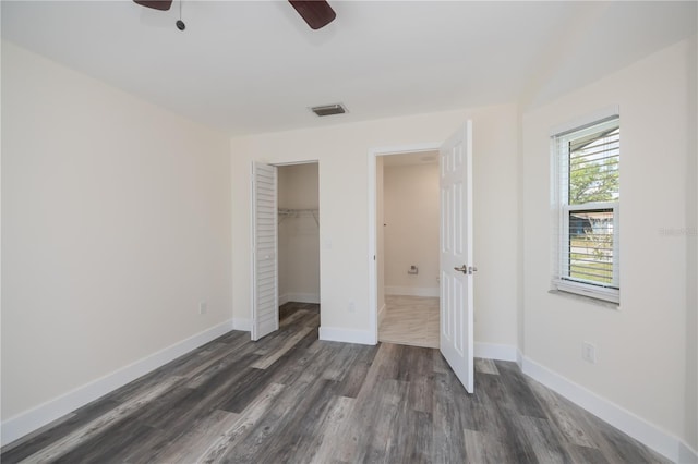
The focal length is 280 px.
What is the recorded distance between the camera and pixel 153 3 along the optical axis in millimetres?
1264

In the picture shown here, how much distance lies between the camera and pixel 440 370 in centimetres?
253

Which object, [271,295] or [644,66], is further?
[271,295]

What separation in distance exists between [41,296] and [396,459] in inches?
96.9

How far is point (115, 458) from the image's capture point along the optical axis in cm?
160

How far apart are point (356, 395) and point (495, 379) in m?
1.20

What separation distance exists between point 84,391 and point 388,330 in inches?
111

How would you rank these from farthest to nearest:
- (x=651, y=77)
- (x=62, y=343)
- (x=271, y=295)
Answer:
(x=271, y=295), (x=62, y=343), (x=651, y=77)

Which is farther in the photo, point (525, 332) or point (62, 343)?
point (525, 332)

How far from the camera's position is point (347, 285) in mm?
3219

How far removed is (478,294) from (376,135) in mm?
1952

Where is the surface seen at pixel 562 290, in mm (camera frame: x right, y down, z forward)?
(1664, 455, 2215)

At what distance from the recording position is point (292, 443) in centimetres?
169

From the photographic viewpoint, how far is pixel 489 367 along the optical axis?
102 inches

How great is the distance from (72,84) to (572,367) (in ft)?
13.7

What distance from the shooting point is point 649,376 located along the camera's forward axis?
165cm

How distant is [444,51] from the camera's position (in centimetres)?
186

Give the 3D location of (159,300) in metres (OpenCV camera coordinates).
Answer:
(-1.81, 0.65, 2.71)

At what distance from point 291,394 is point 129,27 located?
263 cm

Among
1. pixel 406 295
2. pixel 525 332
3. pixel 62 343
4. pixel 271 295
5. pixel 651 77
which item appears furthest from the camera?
pixel 406 295

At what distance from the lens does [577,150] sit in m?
2.17

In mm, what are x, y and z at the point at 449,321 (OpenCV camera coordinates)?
(930, 830, 2617)

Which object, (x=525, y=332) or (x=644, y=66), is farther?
(x=525, y=332)
